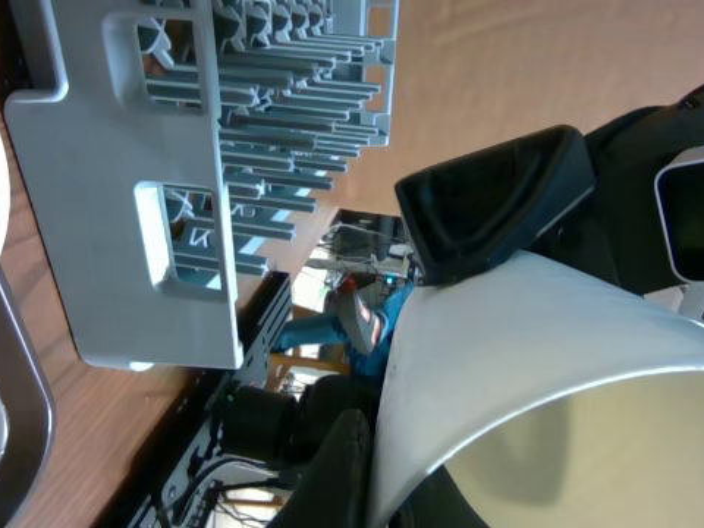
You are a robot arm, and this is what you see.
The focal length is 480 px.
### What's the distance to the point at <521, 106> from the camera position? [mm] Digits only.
760

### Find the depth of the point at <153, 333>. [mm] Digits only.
270

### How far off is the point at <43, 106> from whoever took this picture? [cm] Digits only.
22

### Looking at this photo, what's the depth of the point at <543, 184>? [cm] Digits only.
13

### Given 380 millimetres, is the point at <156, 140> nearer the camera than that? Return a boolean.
True

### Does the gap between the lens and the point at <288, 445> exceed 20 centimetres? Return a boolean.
True

